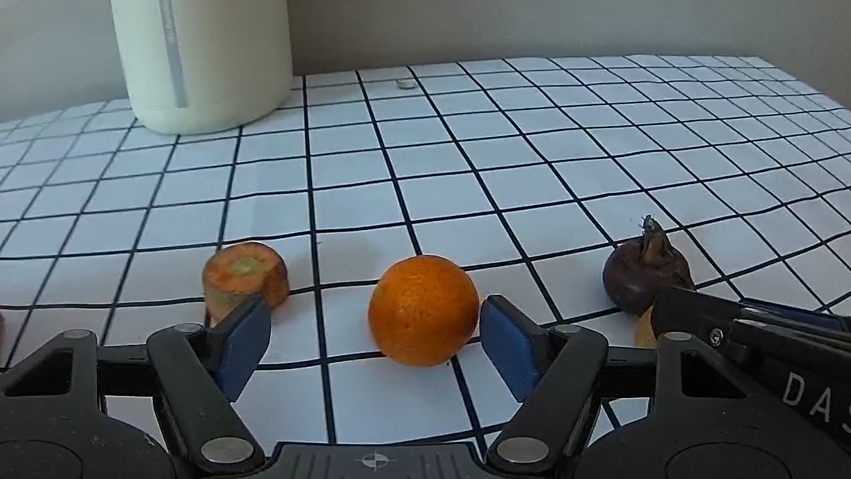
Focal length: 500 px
### Reading the objects left to right like words in a sentence, does the dark fruit at 647,264 come after or before the smaller orange at 422,306?
(a) after (b) before
a

### The dark fruit at 647,264 sits toward which compass direction, east or west, if this photo was taken with the camera level and looking south?
(a) east (b) west
b

